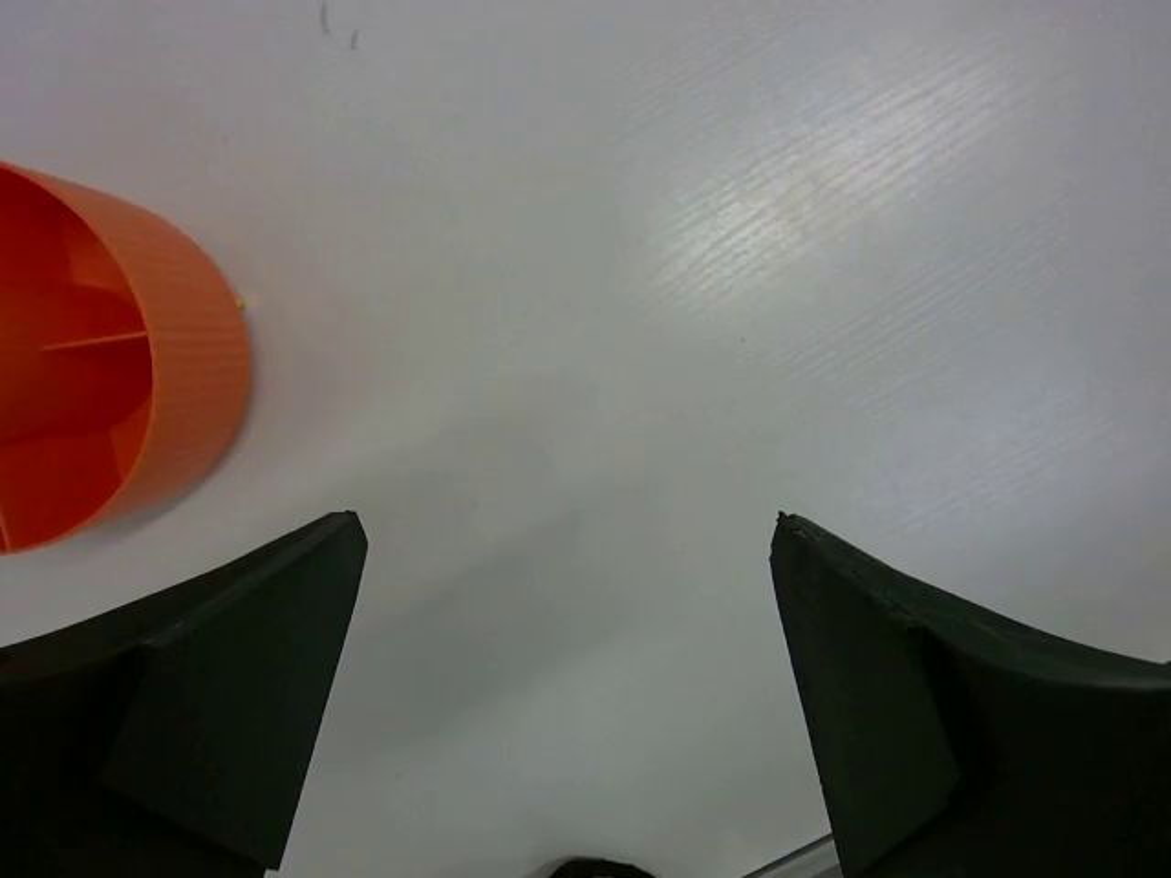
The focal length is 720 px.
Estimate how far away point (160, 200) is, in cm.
34.3
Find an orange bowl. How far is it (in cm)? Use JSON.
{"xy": [123, 337], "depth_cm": 26.7}
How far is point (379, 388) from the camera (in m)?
0.353
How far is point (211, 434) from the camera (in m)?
0.309
